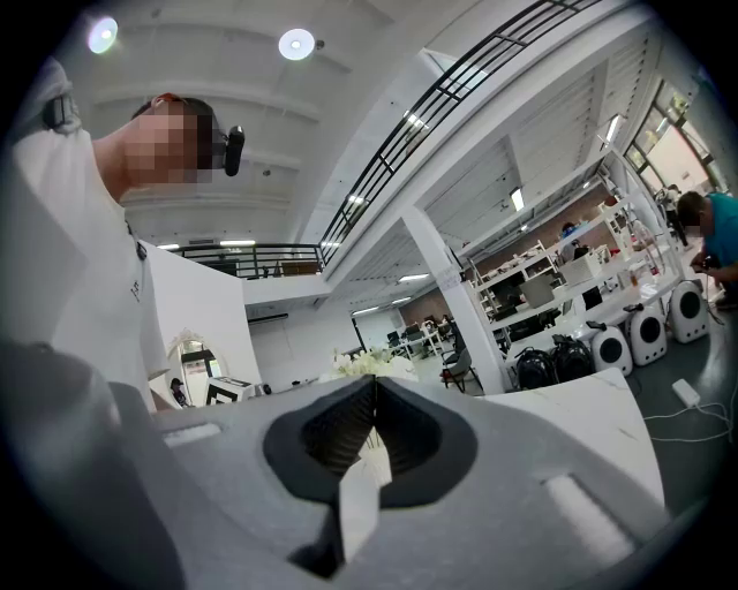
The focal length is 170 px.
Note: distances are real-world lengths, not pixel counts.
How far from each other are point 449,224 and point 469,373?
2.893 meters

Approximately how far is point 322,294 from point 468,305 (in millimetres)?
2919

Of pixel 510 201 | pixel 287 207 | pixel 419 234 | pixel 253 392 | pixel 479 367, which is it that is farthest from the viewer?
pixel 287 207

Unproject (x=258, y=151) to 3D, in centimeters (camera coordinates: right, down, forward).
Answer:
(-281.3, -351.2, 321.3)

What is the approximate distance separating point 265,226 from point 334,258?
423.8 centimetres

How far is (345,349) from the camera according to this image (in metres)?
4.643

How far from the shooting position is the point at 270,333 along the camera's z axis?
12.077ft

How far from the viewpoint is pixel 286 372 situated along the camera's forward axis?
11.479 feet

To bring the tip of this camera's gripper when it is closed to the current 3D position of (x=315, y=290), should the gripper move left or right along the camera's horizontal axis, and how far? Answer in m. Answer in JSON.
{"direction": "left", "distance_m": 1.179}

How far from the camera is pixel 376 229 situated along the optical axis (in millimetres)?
2462

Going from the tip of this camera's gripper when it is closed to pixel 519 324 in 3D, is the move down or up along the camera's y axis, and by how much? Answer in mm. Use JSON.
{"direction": "down", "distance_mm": 388}

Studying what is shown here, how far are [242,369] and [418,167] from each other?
8.819 ft

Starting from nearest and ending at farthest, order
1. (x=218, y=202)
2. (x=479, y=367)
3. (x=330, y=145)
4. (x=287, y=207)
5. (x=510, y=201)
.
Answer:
(x=479, y=367) → (x=510, y=201) → (x=330, y=145) → (x=218, y=202) → (x=287, y=207)

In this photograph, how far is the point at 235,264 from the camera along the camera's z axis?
299.9cm

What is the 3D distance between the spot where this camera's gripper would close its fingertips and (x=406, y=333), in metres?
5.935

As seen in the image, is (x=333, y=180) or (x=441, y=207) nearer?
(x=441, y=207)

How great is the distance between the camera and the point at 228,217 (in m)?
4.453

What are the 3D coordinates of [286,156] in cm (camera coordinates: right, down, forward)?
(-223.6, -358.3, 365.9)

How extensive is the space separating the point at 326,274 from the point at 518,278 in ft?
18.989

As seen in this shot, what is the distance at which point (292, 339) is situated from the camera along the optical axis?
3.927 metres

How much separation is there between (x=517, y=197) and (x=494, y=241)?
153.7cm

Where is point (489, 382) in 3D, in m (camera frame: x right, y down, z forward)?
(1.263, 0.970, 1.526)

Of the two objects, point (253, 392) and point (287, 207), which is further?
point (287, 207)

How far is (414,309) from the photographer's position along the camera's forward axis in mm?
6302

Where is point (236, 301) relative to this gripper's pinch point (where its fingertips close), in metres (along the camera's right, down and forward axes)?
(-1.213, 0.039, 1.250)

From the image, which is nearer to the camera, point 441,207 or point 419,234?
point 419,234

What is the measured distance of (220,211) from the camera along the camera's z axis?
13.515 ft
